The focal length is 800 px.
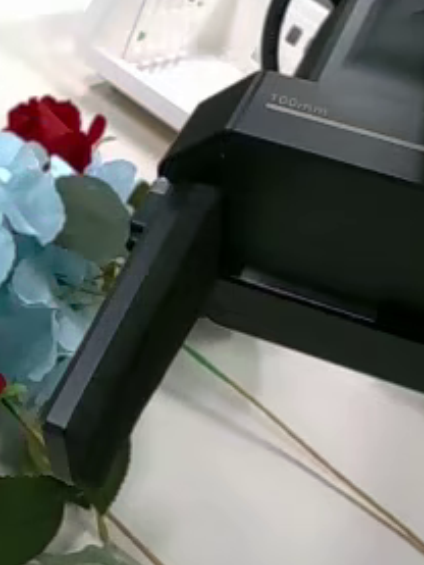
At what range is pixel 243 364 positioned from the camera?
0.518m

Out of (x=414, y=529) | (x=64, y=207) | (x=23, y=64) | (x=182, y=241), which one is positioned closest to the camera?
(x=182, y=241)

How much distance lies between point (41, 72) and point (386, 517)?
1.517ft

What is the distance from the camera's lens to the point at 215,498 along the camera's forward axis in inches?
16.74

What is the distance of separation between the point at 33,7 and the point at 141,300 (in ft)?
2.324

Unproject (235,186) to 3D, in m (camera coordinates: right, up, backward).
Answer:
(0.005, 0.021, -0.174)

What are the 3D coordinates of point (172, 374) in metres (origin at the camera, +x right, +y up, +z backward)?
(-0.023, -0.053, -0.480)

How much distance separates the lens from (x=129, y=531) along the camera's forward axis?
0.388 meters

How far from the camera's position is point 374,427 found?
52.9cm

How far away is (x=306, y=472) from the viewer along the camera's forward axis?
1.544 feet

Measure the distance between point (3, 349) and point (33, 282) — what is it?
3.4 cm

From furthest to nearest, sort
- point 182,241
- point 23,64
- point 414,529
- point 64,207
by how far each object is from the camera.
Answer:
1. point 23,64
2. point 414,529
3. point 64,207
4. point 182,241

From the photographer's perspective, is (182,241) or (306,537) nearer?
(182,241)

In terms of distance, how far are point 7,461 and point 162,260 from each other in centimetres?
25.3

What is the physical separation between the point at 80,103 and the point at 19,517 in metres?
0.429

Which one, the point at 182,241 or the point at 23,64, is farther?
the point at 23,64

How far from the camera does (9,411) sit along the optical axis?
1.317 feet

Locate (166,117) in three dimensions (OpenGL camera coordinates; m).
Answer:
(-0.039, 0.142, -0.680)

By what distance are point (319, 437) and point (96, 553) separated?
0.576 ft

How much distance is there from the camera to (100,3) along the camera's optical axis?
672mm

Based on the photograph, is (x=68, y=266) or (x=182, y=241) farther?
(x=68, y=266)

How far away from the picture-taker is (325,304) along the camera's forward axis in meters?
0.186

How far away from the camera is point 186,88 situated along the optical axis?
2.604ft
